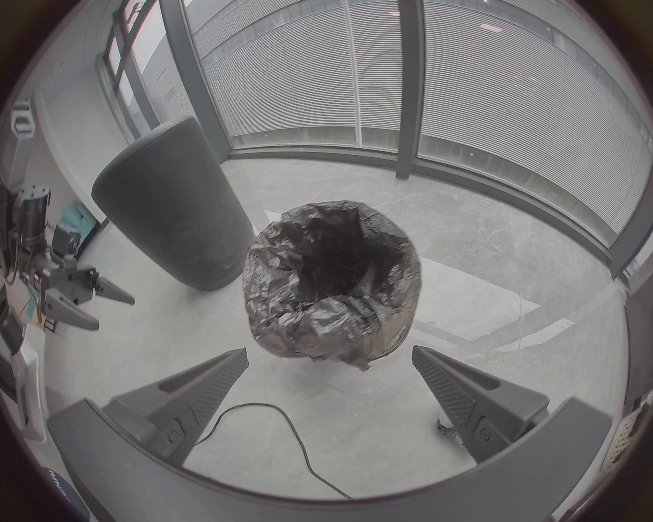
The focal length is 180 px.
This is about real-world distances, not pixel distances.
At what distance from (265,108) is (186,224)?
3.506 ft

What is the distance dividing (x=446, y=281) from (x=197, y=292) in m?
0.760

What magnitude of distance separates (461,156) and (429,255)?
0.552 m

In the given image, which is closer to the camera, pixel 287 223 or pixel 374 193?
pixel 287 223

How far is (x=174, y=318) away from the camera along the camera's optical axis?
0.458m

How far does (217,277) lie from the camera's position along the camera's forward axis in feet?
1.441

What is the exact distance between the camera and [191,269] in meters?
0.388

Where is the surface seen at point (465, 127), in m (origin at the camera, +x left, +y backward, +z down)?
(-0.570, -0.490, -0.544)

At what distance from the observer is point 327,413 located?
29.0 centimetres

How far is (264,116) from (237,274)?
1099 mm

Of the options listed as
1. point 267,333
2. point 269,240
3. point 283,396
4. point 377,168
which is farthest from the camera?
point 377,168

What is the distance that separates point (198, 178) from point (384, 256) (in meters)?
0.379

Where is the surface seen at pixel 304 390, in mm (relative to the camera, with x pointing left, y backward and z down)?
(47, -326, 278)

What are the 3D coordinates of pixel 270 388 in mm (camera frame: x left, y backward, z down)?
(127, -335, 287)

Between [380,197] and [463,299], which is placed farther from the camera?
[380,197]

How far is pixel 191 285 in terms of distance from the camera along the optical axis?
17.91 inches

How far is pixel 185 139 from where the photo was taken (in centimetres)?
22.8

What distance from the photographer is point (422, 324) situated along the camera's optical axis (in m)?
0.378

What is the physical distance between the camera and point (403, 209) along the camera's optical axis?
612mm

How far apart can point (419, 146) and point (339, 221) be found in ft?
2.540

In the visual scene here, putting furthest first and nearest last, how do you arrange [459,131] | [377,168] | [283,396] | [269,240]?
[377,168]
[459,131]
[283,396]
[269,240]

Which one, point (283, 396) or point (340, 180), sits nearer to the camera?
point (283, 396)

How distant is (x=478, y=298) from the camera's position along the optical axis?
1.223 ft
